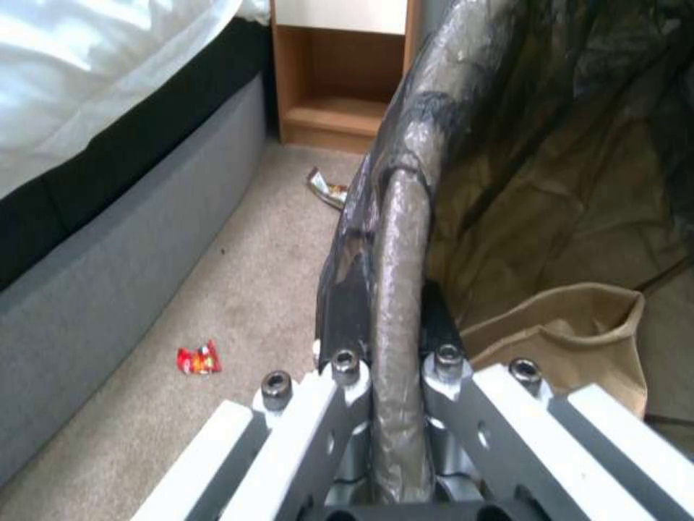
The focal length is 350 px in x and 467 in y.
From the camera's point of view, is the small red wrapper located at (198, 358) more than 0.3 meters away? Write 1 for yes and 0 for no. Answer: 1
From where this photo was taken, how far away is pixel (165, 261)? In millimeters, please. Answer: 686 millimeters
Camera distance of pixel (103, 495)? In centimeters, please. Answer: 48.5 centimeters
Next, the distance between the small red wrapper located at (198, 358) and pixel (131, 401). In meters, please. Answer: 0.112 meters
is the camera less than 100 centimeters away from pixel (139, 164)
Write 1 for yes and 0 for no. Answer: 1
